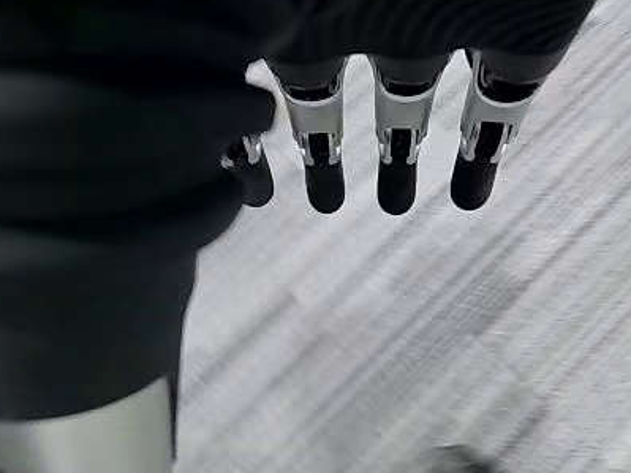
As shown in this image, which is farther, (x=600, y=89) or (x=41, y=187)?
(x=600, y=89)

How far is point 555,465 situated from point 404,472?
6.20 inches

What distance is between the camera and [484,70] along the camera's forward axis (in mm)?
106

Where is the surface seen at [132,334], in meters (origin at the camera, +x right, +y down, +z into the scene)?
(-0.021, 0.011, 0.057)

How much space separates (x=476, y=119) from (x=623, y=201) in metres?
0.528

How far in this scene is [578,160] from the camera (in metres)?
0.599

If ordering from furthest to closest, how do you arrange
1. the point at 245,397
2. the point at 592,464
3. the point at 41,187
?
the point at 245,397 → the point at 592,464 → the point at 41,187

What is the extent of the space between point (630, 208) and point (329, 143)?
1.803 ft

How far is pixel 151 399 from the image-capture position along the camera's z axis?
64 millimetres

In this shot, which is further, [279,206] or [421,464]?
[279,206]

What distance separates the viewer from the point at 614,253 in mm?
542

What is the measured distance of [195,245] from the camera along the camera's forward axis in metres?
0.056

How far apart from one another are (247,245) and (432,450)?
0.346 m

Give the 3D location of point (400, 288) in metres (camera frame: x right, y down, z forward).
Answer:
(0.103, 0.063, 0.593)

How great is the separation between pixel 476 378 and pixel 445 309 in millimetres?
88

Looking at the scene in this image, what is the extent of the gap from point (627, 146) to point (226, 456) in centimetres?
60.3

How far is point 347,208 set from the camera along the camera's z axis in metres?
0.654

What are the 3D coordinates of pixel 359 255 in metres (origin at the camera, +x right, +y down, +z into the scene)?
(0.056, 0.024, 0.624)

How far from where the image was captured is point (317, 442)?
54.9 cm

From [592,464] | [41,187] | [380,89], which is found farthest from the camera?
[592,464]

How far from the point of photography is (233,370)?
24.00 inches

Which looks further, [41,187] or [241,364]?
[241,364]

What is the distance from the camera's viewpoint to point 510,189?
1.989ft
